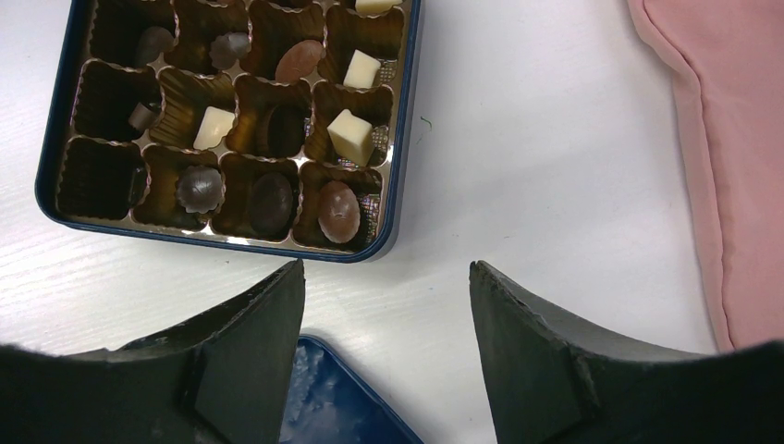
For the fingers to line up with the chocolate at column 338, row 203, the hand should shift 27 mm to the left.
Ignoring sideways offset, the chocolate at column 338, row 203 is ahead of the fingertips along the gripper's pointing direction by 70 mm.
The horizontal offset in the image from the tool tip to the pink cloth at column 714, row 37 is 187 mm to the right.
The distance from the camera to the pink cloth at column 714, row 37 is 227 mm.
